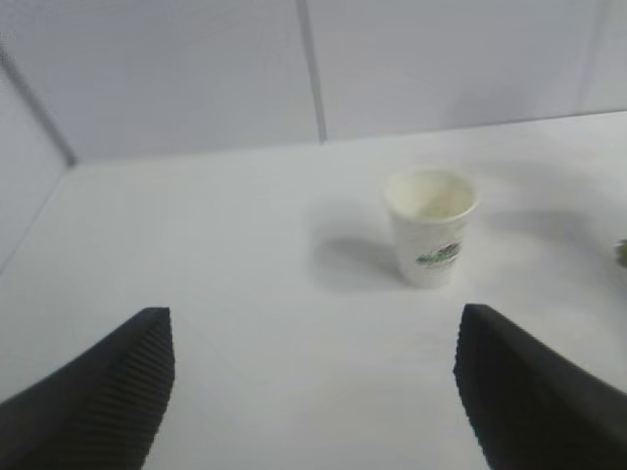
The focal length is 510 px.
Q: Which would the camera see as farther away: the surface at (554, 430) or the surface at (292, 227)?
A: surface at (292, 227)
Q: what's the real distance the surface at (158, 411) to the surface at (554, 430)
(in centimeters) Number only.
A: 8.0
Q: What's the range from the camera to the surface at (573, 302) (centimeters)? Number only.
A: 52.4
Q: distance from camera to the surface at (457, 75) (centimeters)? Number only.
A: 71.8
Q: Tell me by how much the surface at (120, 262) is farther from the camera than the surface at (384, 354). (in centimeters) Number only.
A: 14.7
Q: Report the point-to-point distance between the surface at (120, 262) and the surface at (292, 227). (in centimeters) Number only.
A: 22.4
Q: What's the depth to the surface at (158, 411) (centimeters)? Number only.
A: 11.2
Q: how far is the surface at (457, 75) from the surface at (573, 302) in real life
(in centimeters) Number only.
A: 35.5
